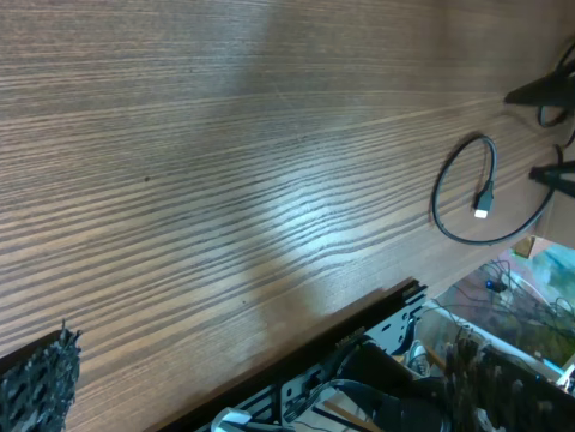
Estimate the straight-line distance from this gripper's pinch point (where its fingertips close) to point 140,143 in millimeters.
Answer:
176

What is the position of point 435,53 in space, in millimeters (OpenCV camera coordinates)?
(140, -154, 374)

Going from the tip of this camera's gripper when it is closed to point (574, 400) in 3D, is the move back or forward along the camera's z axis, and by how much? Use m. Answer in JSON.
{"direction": "back", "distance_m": 0.027}

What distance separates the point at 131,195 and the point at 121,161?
22 millimetres

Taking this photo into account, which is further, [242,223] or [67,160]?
[242,223]

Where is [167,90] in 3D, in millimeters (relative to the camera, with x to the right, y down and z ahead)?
(-72, -75, 228)

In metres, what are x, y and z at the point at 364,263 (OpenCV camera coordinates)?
(0.084, 0.052, 0.431)

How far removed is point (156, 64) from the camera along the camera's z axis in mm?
219

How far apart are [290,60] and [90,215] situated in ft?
0.556

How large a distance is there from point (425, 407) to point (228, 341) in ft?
0.589

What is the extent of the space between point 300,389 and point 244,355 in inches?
2.91

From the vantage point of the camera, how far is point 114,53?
20.3cm

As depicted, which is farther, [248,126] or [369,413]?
[369,413]

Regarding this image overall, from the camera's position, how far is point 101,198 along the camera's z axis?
0.743 feet

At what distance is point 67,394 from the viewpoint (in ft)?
0.293

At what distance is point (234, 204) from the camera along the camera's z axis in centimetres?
29.0

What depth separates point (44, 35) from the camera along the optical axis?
0.595 feet

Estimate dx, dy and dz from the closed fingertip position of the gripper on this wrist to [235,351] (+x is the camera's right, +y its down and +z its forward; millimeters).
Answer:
(-42, 89, 257)

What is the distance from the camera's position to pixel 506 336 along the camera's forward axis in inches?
93.94

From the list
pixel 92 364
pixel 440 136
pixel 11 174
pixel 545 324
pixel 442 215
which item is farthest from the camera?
pixel 545 324

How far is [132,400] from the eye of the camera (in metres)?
0.297

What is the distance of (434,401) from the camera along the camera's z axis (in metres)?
0.338

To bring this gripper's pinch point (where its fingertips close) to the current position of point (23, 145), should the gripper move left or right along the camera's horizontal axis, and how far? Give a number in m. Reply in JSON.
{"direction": "left", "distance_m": 0.130}

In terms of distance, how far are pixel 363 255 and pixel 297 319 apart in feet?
0.328

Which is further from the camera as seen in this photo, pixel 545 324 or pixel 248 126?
pixel 545 324

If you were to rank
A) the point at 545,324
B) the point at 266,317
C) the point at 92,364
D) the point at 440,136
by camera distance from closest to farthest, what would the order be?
the point at 92,364
the point at 266,317
the point at 440,136
the point at 545,324

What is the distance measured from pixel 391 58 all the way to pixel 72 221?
0.282 meters
